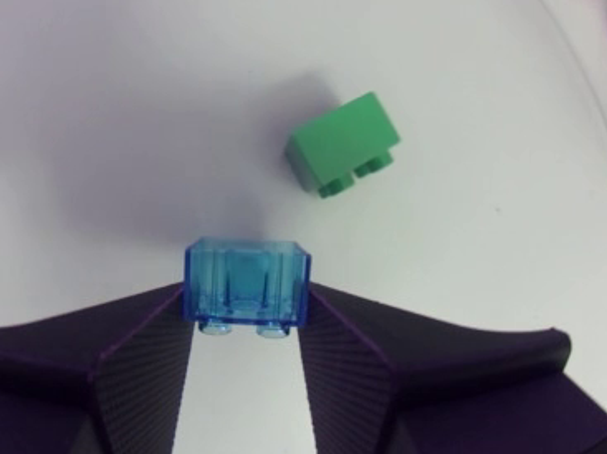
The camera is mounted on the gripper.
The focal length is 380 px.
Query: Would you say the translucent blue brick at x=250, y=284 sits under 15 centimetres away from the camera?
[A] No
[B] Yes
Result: B
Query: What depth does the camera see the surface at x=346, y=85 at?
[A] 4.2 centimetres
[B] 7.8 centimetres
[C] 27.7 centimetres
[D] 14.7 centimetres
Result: D
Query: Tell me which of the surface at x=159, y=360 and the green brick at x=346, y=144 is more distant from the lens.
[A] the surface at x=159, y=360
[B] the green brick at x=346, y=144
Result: B
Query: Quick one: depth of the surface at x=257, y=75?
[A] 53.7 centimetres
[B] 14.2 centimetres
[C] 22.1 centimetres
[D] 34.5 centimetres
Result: B
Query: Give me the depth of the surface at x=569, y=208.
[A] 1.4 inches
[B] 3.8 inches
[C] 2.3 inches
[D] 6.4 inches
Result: D
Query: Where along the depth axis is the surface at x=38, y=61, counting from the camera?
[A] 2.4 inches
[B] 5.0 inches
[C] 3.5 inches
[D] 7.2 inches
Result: B
